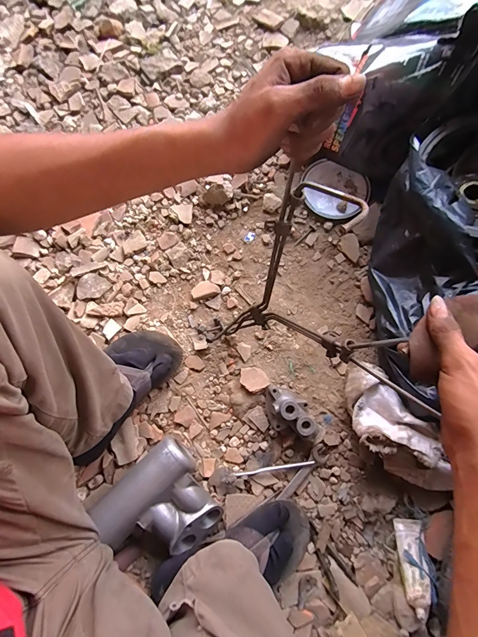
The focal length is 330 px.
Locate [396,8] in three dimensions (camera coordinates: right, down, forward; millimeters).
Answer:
(292, -576, 612)

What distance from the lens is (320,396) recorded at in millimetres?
612

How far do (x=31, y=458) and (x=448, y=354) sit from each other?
37.1 centimetres

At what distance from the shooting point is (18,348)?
24.7 centimetres

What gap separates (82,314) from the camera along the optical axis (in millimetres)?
630

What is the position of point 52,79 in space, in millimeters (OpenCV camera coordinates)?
(-416, -531, 732)

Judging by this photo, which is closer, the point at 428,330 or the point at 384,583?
the point at 428,330

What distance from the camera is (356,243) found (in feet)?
2.172

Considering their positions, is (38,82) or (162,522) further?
(38,82)

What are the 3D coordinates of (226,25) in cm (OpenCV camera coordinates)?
(-2.9, -69.4, 77.9)

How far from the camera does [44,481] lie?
1.078 ft

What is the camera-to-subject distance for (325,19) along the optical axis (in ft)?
2.485

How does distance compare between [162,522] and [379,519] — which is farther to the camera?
[379,519]

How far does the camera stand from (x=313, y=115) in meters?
0.243

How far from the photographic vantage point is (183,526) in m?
0.514

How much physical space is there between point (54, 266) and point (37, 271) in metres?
0.032

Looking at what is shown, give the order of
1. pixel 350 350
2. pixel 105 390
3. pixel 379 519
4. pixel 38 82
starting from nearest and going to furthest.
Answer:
1. pixel 350 350
2. pixel 105 390
3. pixel 379 519
4. pixel 38 82

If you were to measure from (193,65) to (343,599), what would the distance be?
109.4 centimetres

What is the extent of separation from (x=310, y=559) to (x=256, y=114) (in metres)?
0.649

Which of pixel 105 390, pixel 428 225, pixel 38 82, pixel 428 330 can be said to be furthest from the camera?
pixel 38 82

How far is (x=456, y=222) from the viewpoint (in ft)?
1.595

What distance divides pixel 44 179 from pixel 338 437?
0.581 m

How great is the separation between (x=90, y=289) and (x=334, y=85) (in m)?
0.557
